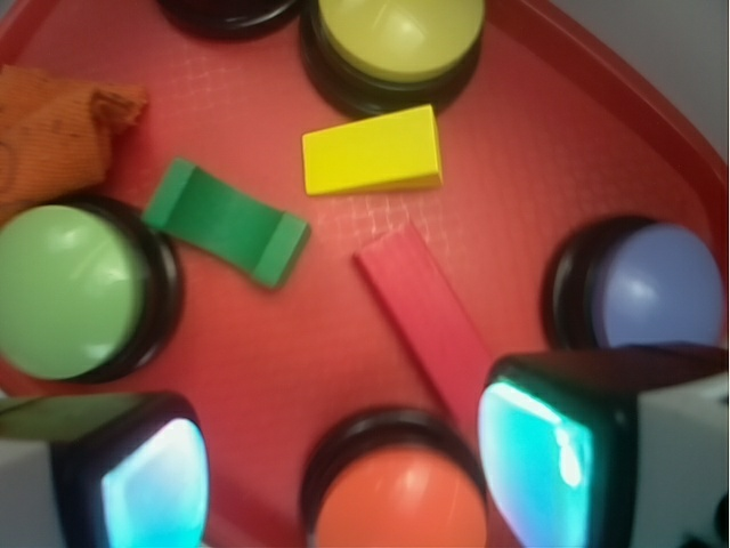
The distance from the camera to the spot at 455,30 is 149 mm.
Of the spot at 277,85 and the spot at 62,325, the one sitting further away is the spot at 277,85.
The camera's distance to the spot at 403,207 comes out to 179 mm.
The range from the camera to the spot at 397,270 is 163 mm.
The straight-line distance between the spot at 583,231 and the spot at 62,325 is 236 mm.
